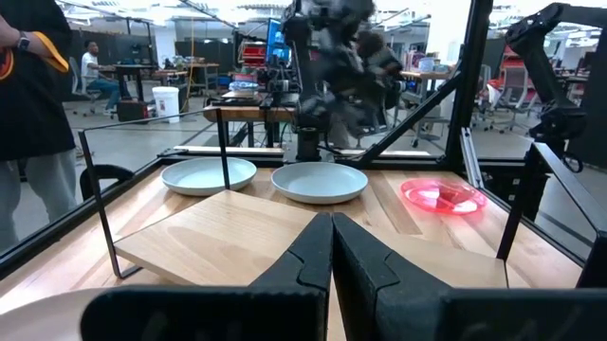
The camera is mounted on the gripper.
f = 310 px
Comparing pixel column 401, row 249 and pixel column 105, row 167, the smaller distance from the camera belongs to pixel column 401, row 249.
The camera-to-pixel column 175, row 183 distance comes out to 26 inches.
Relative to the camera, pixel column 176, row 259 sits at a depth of 13 inches.
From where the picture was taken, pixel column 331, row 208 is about 22 inches away.
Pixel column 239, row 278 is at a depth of 12 inches.
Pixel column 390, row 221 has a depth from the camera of 21 inches.
